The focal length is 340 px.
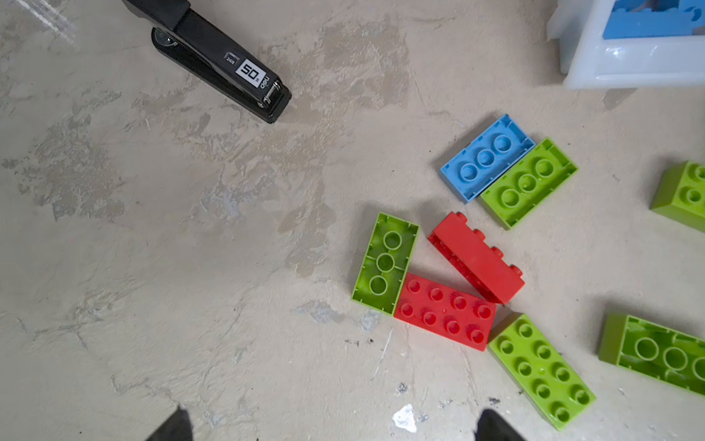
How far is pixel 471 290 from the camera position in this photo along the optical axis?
254mm

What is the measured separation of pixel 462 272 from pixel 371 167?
10.4 centimetres

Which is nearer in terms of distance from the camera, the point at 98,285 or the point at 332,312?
the point at 332,312

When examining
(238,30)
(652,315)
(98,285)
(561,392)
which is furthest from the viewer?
(238,30)

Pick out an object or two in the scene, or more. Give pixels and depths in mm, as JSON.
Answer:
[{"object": "lime green brick", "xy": [528, 183], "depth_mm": 258}]

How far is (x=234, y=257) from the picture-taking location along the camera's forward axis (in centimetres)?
27.4

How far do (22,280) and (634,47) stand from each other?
508mm

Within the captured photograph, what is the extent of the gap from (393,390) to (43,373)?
0.295 m

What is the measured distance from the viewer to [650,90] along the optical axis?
0.270m

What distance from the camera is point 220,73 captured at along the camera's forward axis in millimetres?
272

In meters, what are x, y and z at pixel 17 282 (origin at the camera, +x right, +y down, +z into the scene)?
(-0.305, 0.053, 0.287)

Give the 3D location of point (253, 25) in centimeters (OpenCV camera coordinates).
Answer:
(-9.2, -16.8, 31.2)

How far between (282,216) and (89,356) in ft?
0.649

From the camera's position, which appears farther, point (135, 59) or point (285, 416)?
point (135, 59)

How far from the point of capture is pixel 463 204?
0.267 m

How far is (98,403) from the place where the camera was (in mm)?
262

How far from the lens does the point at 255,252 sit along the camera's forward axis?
0.273 m

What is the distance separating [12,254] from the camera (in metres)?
0.292
